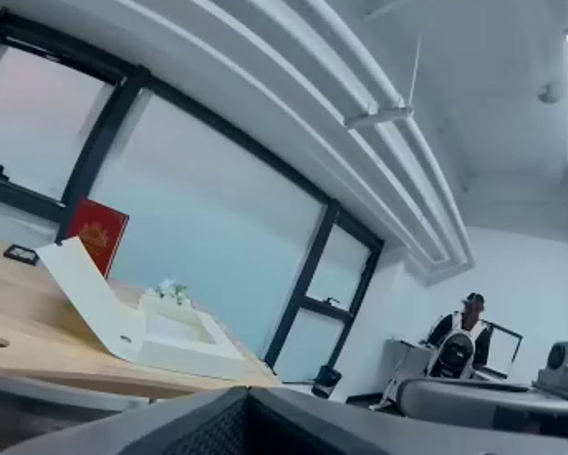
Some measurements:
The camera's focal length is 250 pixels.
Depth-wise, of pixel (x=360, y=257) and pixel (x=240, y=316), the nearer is pixel (x=240, y=316).
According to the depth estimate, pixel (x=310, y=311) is 2.19 m from the camera.
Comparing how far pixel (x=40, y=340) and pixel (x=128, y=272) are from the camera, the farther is pixel (x=128, y=272).
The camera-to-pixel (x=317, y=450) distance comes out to 0.06 m.
